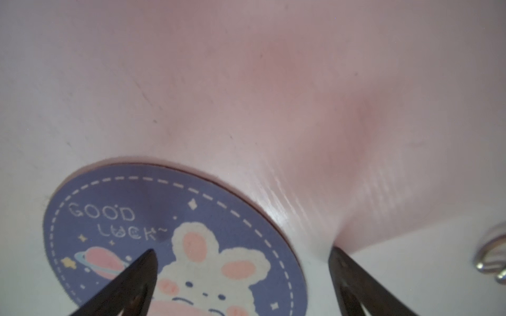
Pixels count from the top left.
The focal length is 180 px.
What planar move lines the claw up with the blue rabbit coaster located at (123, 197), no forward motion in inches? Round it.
3 inches left, 1 inch up
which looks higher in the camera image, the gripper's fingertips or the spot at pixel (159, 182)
the spot at pixel (159, 182)
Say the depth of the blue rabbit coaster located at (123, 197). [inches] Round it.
about 4 inches
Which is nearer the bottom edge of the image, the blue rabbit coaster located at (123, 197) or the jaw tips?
the jaw tips
